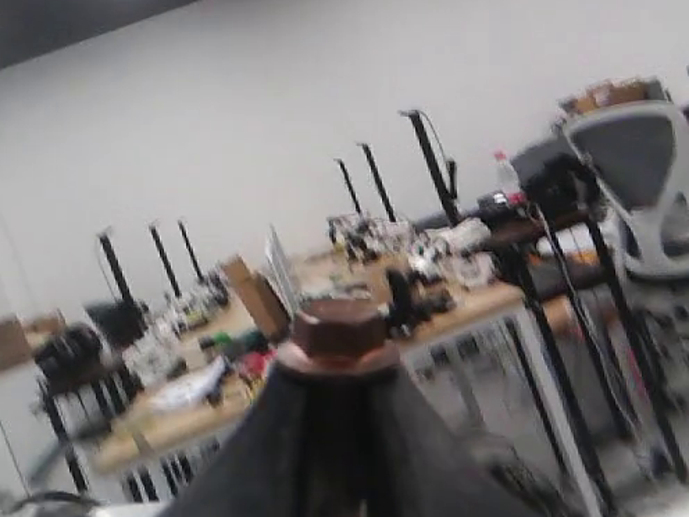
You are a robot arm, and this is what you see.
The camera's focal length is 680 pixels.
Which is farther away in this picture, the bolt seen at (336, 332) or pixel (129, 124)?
pixel (129, 124)

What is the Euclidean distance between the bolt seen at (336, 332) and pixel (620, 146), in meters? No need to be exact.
2.40 m

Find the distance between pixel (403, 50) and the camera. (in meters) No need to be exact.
5.04 m

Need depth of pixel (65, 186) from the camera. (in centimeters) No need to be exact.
509 cm

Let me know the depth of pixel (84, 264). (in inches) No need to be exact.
201 in

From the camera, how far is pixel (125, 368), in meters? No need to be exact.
2.55 m

